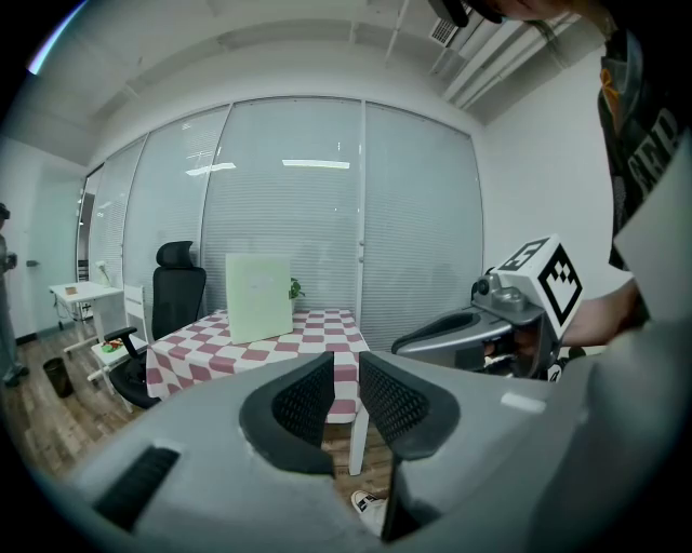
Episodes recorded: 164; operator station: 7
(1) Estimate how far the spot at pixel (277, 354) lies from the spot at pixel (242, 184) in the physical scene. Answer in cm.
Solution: Estimated: 108.9 cm.
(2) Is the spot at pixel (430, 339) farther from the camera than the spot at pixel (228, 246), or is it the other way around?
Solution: The spot at pixel (228, 246) is farther.
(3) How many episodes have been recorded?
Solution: 164 episodes have been recorded.
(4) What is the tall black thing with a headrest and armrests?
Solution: It is an office chair.
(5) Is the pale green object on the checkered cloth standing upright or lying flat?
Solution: It is standing upright.
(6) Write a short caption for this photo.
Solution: A fisheye view past a gripper's jaws shows an office with a checkered table in front of a glass partition.
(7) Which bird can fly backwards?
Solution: The hummingbird
